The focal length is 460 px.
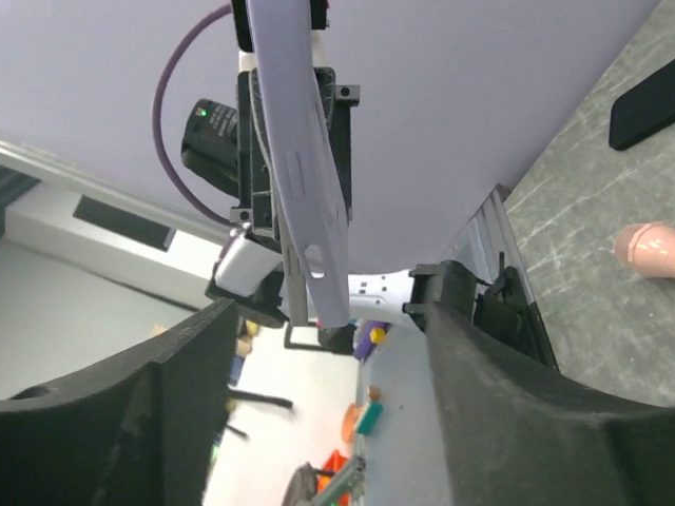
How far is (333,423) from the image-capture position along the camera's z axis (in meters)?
2.788

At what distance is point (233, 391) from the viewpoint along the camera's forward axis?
9.063 feet

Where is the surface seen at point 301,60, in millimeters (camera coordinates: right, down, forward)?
(-9, -48, 114)

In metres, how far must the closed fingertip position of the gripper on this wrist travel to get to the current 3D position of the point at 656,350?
0.374

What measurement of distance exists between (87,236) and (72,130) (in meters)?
2.824

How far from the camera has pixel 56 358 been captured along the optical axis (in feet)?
9.422

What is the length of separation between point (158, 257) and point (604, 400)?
11.691 feet

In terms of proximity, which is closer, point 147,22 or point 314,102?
point 314,102

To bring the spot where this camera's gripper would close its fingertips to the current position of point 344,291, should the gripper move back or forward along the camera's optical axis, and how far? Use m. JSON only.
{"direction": "forward", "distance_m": 0.032}

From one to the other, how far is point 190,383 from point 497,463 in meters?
0.071

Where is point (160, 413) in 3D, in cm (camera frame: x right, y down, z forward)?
(-3.6, 3.3, 9.4)

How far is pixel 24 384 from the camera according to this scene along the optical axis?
106.55 inches

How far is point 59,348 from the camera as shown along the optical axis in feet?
9.614

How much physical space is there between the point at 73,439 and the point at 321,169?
9.4cm

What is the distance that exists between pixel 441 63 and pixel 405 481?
64.2 centimetres

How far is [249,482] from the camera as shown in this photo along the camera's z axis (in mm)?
2437

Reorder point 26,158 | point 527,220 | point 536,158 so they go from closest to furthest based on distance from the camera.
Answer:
point 527,220
point 536,158
point 26,158

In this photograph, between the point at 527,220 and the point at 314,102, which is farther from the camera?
the point at 527,220

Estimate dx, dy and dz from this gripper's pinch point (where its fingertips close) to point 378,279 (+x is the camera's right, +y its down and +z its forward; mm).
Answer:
(54, 16, 426)

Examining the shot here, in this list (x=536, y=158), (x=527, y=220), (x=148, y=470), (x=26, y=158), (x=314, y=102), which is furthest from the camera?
(x=26, y=158)

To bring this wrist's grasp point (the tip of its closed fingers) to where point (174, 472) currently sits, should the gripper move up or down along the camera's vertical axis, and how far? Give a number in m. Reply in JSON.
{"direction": "down", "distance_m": 0.031}

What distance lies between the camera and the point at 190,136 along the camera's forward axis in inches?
13.91

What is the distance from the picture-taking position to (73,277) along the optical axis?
3324mm

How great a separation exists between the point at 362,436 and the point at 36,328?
2850 mm

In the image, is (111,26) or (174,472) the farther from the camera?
(111,26)

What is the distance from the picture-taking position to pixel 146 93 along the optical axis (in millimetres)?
737

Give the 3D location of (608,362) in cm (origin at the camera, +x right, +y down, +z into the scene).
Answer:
(26.1, 10.5, 43.2)
